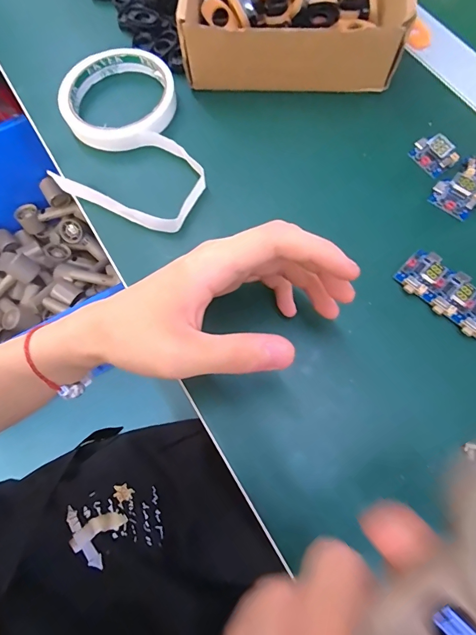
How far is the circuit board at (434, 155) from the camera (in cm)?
28.4
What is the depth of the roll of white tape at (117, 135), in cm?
30.3
